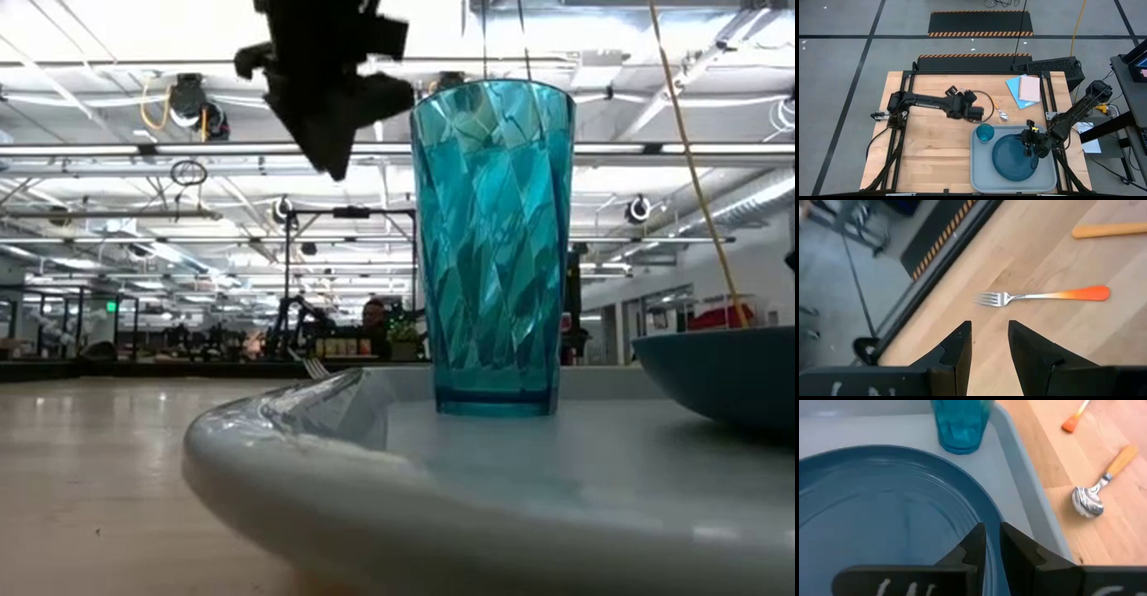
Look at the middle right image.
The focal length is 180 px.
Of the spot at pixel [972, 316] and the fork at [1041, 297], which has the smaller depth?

The fork at [1041, 297]

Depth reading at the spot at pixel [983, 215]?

38.0 centimeters

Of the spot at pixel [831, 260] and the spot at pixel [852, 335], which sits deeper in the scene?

The spot at pixel [831, 260]

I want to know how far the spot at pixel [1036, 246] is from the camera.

31.0 centimeters

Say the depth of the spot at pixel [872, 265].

237.2 centimeters

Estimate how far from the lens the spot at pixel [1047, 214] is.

31.3 centimeters

